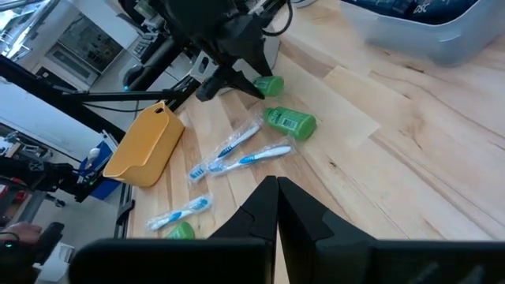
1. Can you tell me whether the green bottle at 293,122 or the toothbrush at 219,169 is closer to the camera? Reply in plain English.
Going with the green bottle.
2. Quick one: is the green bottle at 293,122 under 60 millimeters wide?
yes
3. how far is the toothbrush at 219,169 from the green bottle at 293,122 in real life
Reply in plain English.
~159 millimeters
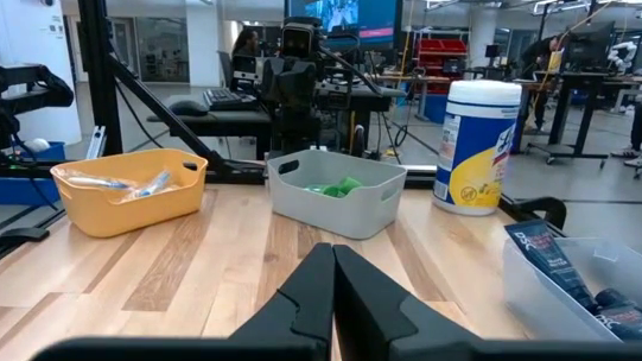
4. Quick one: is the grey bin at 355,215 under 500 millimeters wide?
yes
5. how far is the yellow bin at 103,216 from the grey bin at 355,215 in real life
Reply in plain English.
~339 millimeters
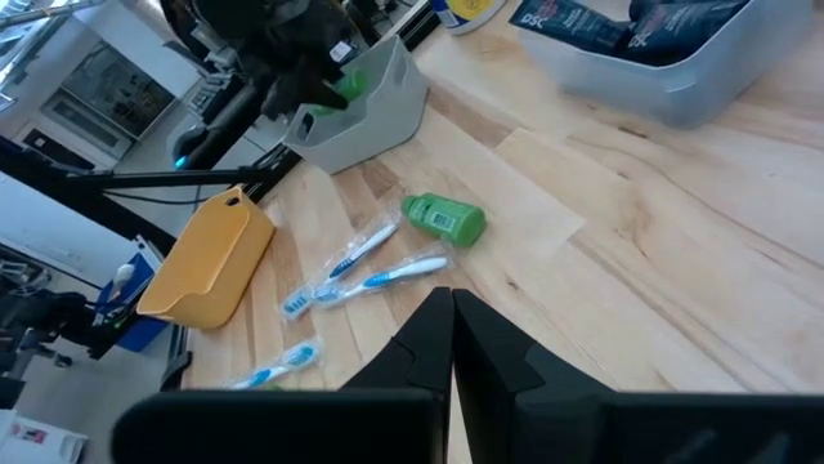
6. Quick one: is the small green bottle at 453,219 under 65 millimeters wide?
yes
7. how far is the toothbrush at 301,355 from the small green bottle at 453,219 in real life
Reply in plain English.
~200 millimeters
